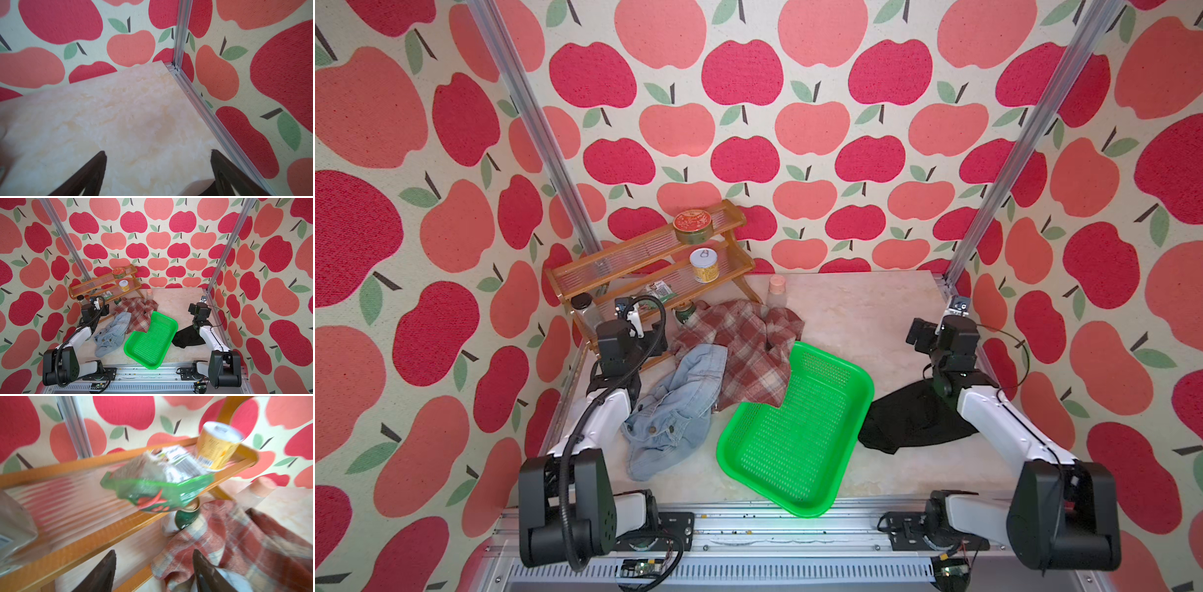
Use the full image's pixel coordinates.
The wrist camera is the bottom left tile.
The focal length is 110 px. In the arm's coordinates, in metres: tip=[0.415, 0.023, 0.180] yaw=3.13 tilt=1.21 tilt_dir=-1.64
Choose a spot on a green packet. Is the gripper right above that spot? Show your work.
Green packet: at (152, 487)
Spot straight below the gripper: (143, 577)
Gap right in the picture: about -0.007 m, ignoring height (the point only appears right of the landing spot because of the viewpoint)
Gap up in the picture: about 0.036 m
Picture right, in the arm's axes = (cos(yaw), sin(yaw)) = (cos(3.13), sin(3.13)) = (-1.000, 0.012)
Picture up, in the arm's axes = (-sin(yaw), cos(yaw)) = (-0.012, -1.000)
Move = gap right * picture right + gap up * picture up = -0.007 * (-1.000, 0.012) + 0.036 * (-0.012, -1.000) = (0.007, -0.036) m
Goal = tip + move = (0.415, 0.023) + (0.007, -0.036) = (0.422, -0.013) m
Distance to move = sqrt(0.007^2 + (-0.036)^2) = 0.037 m
Lined up (within 0.02 m)? 0.037 >= 0.02, so no
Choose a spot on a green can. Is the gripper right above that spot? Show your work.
Green can: at (186, 514)
Spot straight below the gripper: (143, 577)
Gap right in the picture: about 0.062 m
Gap up in the picture: about 0.072 m
Picture right, in the arm's axes = (cos(yaw), sin(yaw)) = (cos(3.13), sin(3.13)) = (-1.000, 0.012)
Picture up, in the arm's axes = (-sin(yaw), cos(yaw)) = (-0.012, -1.000)
Move = gap right * picture right + gap up * picture up = 0.062 * (-1.000, 0.012) + 0.072 * (-0.012, -1.000) = (-0.063, -0.071) m
Goal = tip + move = (0.415, 0.023) + (-0.063, -0.071) = (0.352, -0.048) m
Distance to move = sqrt((-0.063)^2 + (-0.071)^2) = 0.095 m
Lined up (within 0.02 m)? 0.095 >= 0.02, so no
